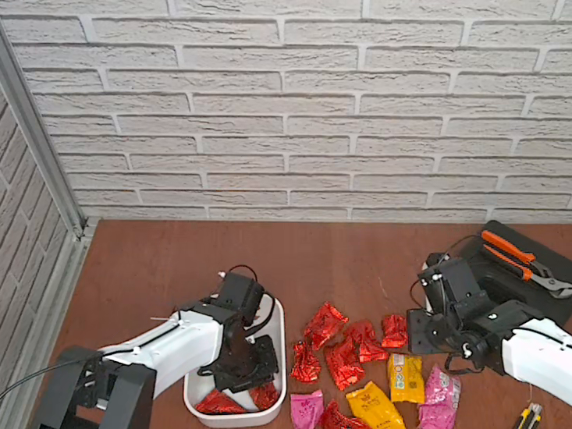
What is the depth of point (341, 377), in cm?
97.5
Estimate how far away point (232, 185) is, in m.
1.200
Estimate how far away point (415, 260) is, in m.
1.171
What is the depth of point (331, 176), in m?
1.173
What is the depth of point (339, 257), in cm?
118.4
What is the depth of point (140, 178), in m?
1.182
